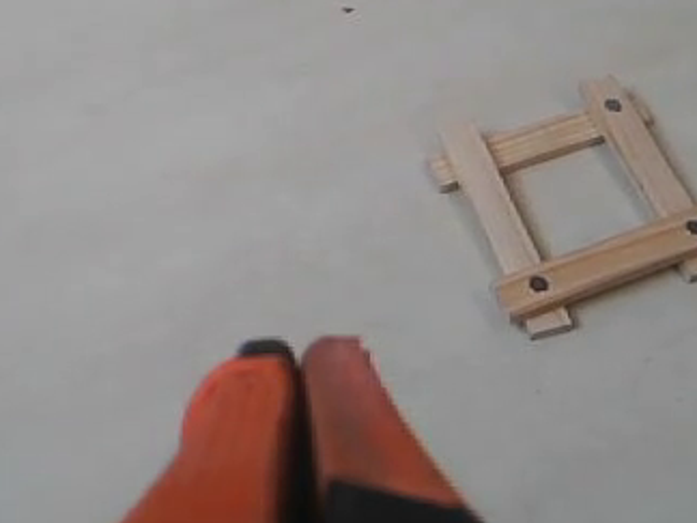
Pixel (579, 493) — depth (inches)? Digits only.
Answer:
16.0
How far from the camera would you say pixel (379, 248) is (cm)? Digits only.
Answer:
46.6
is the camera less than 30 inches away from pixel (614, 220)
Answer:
Yes
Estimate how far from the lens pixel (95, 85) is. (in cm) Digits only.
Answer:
52.0
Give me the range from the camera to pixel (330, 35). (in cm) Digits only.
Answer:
54.1
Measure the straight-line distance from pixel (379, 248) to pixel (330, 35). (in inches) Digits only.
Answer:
5.4
